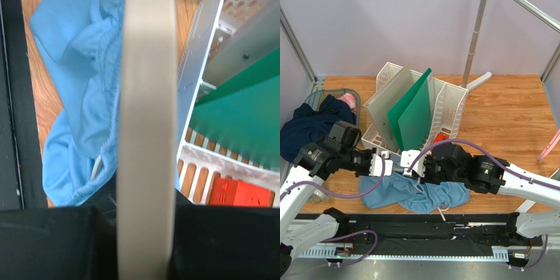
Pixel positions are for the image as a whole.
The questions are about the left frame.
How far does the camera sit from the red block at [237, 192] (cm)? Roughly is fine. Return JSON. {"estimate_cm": 35}
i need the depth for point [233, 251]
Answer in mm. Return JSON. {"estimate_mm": 31}
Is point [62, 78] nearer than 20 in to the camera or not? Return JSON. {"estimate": true}
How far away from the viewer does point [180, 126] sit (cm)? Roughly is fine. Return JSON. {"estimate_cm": 31}
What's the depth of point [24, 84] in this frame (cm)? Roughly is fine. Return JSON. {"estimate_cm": 34}
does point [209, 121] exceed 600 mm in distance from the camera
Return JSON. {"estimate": false}
